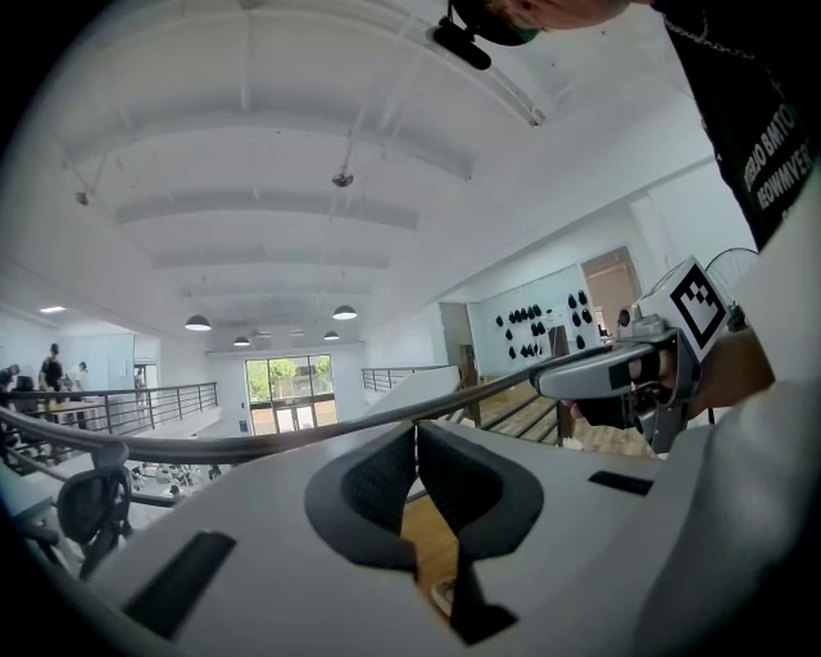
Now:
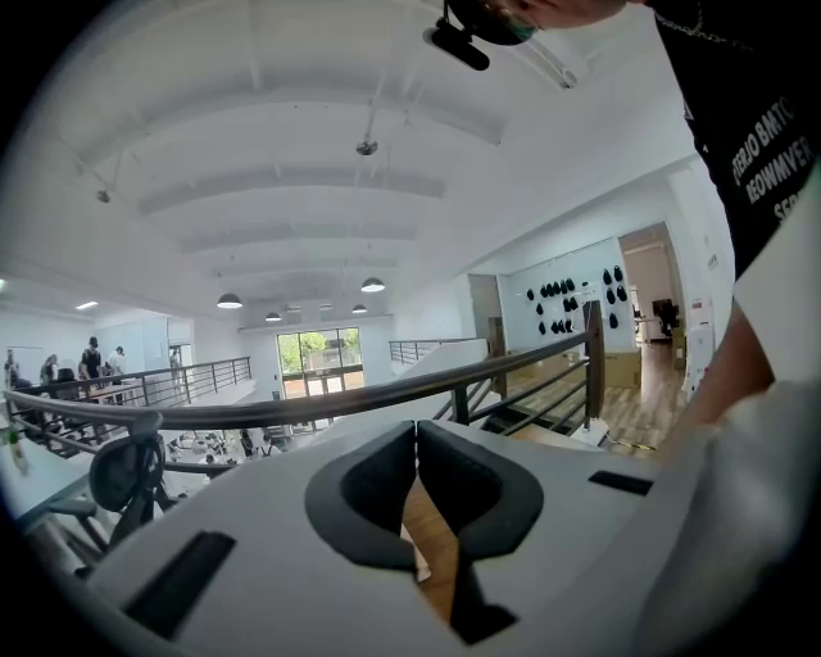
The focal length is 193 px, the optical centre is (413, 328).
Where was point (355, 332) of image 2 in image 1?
[327, 360]
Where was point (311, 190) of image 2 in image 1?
[287, 216]
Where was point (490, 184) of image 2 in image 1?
[460, 217]
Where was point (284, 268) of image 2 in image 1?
[255, 292]
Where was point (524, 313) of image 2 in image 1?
[494, 339]
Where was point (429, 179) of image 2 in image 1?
[402, 211]
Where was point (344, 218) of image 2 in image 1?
[319, 245]
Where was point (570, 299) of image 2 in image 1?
[537, 324]
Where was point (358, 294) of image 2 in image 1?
[330, 321]
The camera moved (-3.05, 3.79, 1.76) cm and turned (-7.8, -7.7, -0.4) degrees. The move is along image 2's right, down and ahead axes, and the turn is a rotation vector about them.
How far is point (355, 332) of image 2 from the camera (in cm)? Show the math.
Match in image 1: (327, 360)
Lens distortion: small
Without the rotation = (327, 360) rotated by (7.8, 7.7, 0.4) degrees = (357, 332)
Parallax in x = 357 - 355 = 2 px, too small to triangulate
Estimated depth ~ 657.0 cm
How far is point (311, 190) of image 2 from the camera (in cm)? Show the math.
Match in image 1: (287, 216)
Lens distortion: too large to triangulate
Estimated depth ~ 250.3 cm
